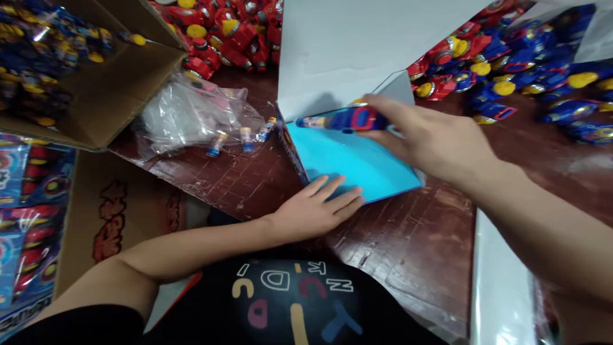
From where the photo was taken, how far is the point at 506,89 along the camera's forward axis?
1.403 ft

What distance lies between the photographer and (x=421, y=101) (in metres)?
0.454

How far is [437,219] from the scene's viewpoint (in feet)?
1.397

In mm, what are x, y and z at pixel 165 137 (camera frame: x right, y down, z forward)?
(-267, -87, 305)

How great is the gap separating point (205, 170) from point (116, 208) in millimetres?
464

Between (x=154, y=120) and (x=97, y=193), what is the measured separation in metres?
0.411

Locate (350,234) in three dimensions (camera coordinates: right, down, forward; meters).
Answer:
(0.085, 0.159, 0.390)

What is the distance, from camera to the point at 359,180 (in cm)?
34.1

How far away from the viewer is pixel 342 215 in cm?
30.1

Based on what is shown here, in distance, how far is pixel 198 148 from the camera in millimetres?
352

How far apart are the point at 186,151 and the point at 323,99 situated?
0.993 ft

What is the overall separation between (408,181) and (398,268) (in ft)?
0.734

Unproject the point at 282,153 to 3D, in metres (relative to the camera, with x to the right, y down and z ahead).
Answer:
(-0.052, -0.055, 0.381)

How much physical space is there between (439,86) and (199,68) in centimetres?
50.8

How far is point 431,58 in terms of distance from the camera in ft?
1.225

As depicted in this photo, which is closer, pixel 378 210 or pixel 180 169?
pixel 180 169

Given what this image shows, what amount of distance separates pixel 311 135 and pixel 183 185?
0.951 feet

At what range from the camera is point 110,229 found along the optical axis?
0.509 meters

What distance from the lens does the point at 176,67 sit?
0.310 meters
